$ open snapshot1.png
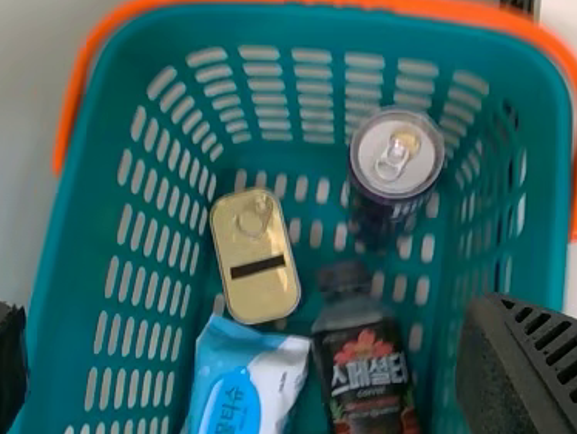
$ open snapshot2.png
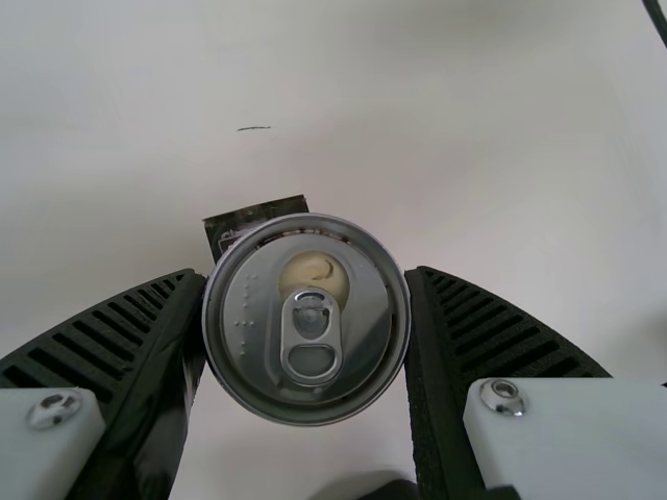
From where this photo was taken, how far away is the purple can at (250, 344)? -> 4.2 in.
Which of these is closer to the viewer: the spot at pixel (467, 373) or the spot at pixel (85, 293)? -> The spot at pixel (467, 373).
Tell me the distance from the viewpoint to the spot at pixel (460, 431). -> 2.7 in.
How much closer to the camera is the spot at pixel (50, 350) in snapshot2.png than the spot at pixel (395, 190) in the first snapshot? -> 10.7 in.
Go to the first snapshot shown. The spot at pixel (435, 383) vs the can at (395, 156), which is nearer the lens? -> The can at (395, 156).
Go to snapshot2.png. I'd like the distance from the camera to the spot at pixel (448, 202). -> 12.2 in.
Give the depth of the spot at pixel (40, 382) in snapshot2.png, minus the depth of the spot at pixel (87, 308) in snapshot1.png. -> -10.4 in.
